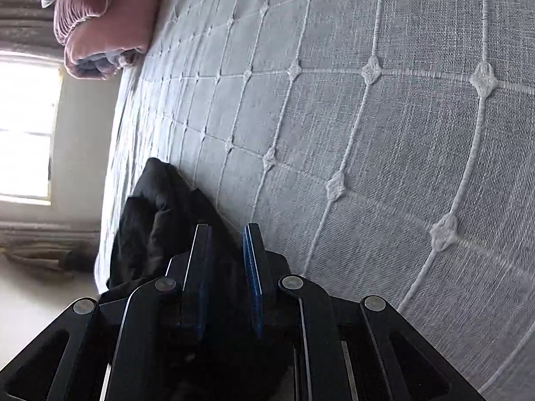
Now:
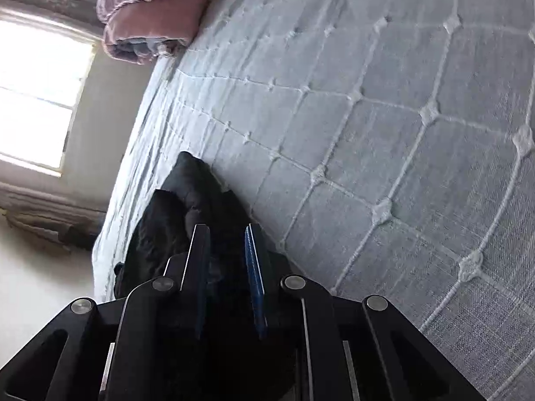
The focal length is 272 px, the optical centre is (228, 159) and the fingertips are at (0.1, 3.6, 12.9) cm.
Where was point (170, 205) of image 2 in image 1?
[142, 210]
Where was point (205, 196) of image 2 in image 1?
[173, 196]
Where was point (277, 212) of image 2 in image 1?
[238, 203]
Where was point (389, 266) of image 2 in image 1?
[353, 243]
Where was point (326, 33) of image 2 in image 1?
[262, 13]
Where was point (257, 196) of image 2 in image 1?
[219, 190]
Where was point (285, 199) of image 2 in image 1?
[243, 189]
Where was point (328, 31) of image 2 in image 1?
[263, 11]
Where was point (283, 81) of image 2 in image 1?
[228, 70]
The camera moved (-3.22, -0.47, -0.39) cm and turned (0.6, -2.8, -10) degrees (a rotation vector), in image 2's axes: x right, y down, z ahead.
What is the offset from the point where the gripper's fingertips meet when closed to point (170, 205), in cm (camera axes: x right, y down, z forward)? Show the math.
Same point in image 1: (142, 210)
Lens distortion: too large to triangulate
Estimated depth ≈ 31.2 cm
Right of the camera ≈ -6.8 cm
Down from the camera ≈ 5.4 cm
From the fingertips = (right, down, depth) − fingertips = (-6.8, 5.4, 31.2) − (0.1, 3.6, 12.9) = (-6.9, 1.8, 18.3) cm
Would closing now pinch that exact spot? no
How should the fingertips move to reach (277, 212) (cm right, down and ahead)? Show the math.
Same point in image 1: (238, 203)
Lens distortion: small
With the camera's turn undone = (238, 203) rotated by (-0.6, 2.8, 10) degrees = (243, 208)
Parallax in x = 243 − 277 = -34 px
Pixels from centre = 243 − 228 = 15 px
Depth = (focal length × move right − pixels from centre × move ahead) ÷ parallax = (272 × (-3.22) − 15 × (-0.39)) ÷ (-34) = (-875.84 − (-5.85)) ÷ (-34) = -869.99 ÷ (-34) = 25.6 cm
Right of the camera = (x − centre x) × depth ÷ focal length = (277 − 228) × 25.6 ÷ 272 = 4.6 cm
Down from the camera = (y − centre y) × depth ÷ focal length = (212 − 159) × 25.6 ÷ 272 = 5.0 cm
From the fingertips = (right, down, depth) − fingertips = (4.6, 5.0, 25.6) − (0.1, 3.6, 12.9) = (4.5, 1.4, 12.7) cm
Would closing now pinch that exact spot? no
